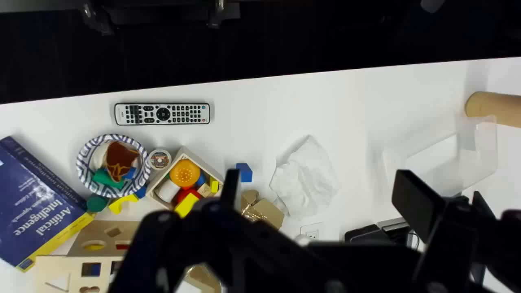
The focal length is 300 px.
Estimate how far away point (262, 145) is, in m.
0.765
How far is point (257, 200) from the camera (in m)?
0.804
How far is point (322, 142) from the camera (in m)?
0.814
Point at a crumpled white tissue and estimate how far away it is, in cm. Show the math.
Pixel: (305, 179)
Edge pixels: (277, 197), (330, 162)
Apparent size = √((330 - 277)² + (197 - 162)²) = 64 px
True size ≈ 18.0 cm
Depth = focal length × true size / apparent size = 300 × 18.0 / 64 = 84.4 cm
